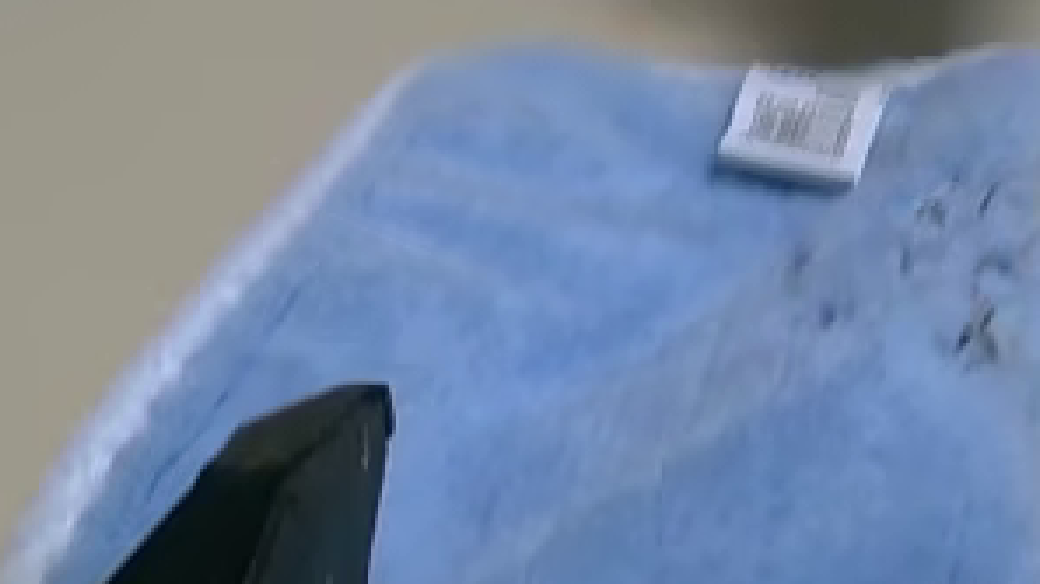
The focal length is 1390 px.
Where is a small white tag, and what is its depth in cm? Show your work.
Pixel: (800, 124)
Opposite edges: (732, 114), (873, 140)
Apparent size = sqrt((873 - 732)**2 + (140 - 114)**2) = 143 px
Actual size ~ 2.8 cm
Depth = focal length * actual size / apparent size = 1390 * 2.8 / 143 = 27.2 cm
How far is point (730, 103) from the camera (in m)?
0.285
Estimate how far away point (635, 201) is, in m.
0.261
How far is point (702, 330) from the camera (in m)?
0.232
